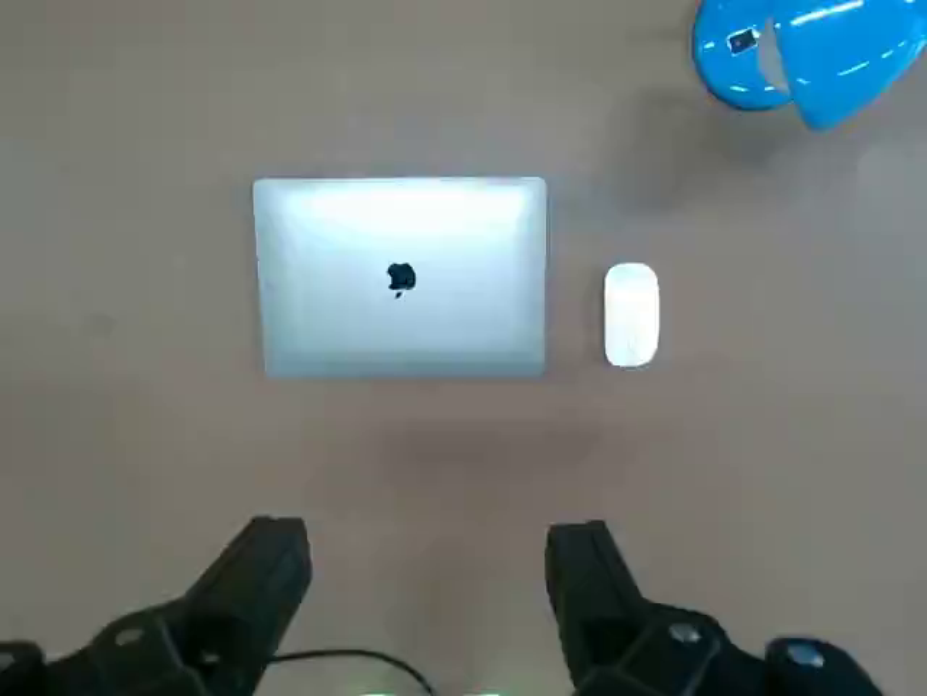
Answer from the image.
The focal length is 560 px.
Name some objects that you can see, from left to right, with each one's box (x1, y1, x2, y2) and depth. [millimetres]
silver laptop: [253, 178, 548, 377], 595 mm
white computer mouse: [604, 262, 660, 368], 603 mm
blue plastic object: [692, 0, 927, 129], 307 mm

